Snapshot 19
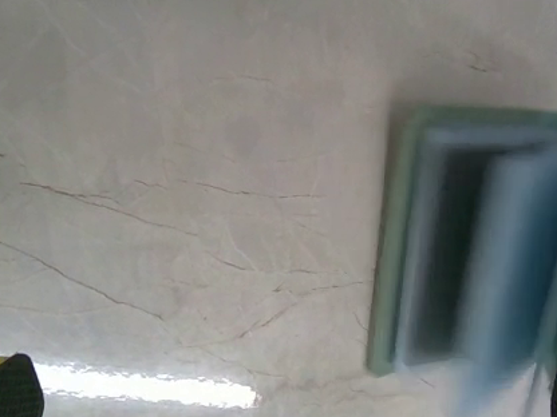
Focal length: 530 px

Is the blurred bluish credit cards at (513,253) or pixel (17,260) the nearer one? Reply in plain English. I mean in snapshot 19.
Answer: The closer one is pixel (17,260).
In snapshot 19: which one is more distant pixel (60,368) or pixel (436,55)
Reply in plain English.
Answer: Pixel (436,55) is further away.
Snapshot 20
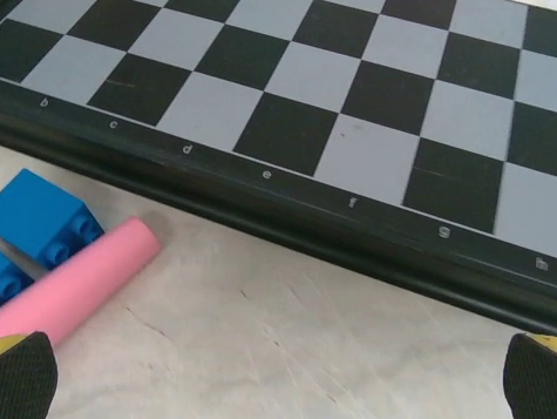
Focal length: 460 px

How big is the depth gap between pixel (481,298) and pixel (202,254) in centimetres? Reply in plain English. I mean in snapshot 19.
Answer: Pixel (481,298) is 5.0 centimeters farther back.
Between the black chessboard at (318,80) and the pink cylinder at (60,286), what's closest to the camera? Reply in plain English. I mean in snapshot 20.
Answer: I'd say the pink cylinder.
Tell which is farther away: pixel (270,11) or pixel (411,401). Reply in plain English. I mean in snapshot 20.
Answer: Probably pixel (270,11).
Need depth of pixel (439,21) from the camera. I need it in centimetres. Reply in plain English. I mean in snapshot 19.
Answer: 18.0 centimeters or so.
